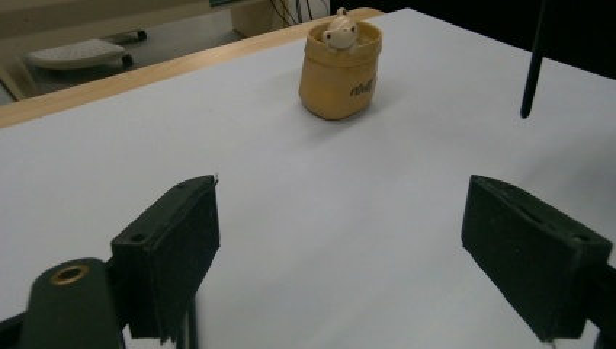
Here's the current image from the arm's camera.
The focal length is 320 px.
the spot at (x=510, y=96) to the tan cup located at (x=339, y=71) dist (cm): 22.7
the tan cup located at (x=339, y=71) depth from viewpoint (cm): 29.9
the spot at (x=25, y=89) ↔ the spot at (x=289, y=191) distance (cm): 149.7
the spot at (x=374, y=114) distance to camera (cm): 34.8
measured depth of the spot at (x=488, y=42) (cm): 48.8
